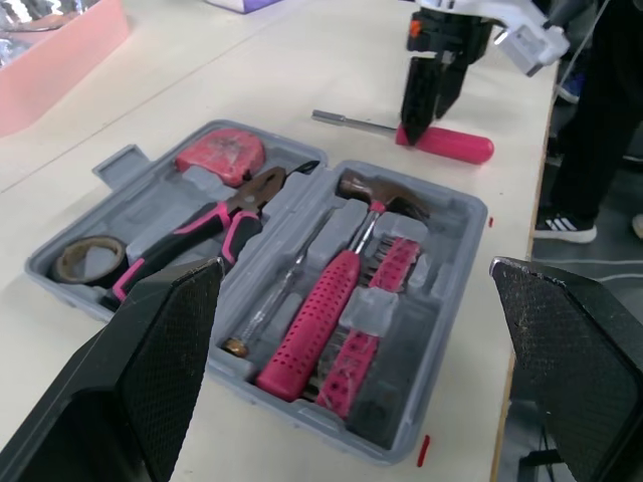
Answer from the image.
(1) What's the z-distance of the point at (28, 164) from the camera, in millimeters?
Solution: 328 millimeters
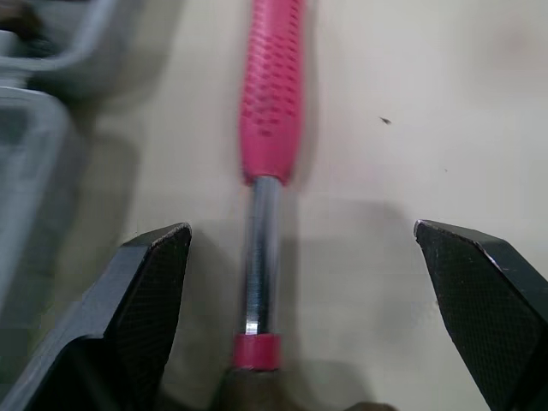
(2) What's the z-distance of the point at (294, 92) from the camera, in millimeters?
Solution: 110 millimeters
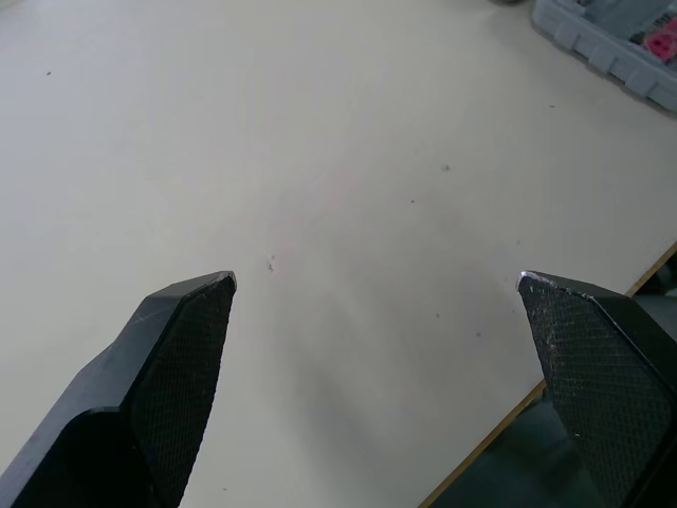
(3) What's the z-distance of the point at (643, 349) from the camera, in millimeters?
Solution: 62 millimeters
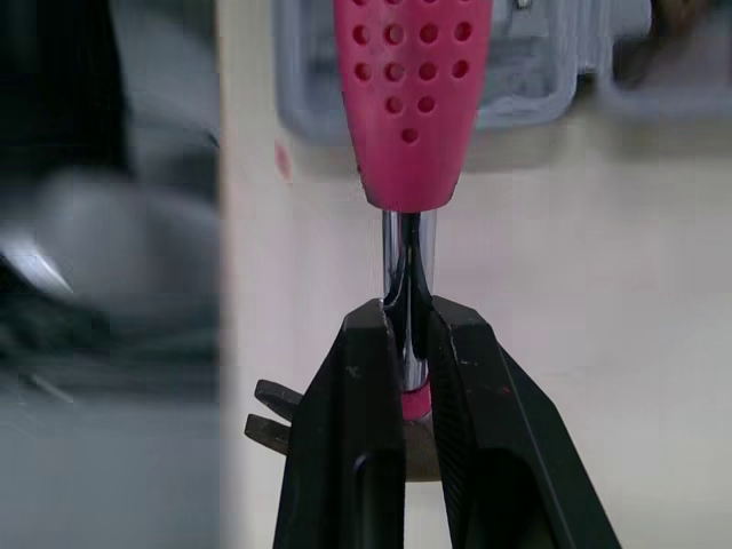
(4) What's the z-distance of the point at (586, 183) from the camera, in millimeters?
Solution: 176 millimeters
